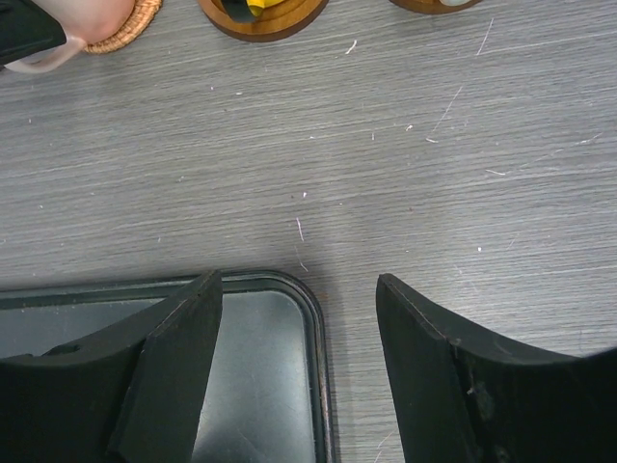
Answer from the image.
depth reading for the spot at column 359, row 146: 10 in.
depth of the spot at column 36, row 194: 12 in.
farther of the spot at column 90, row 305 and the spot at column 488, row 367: The spot at column 90, row 305.
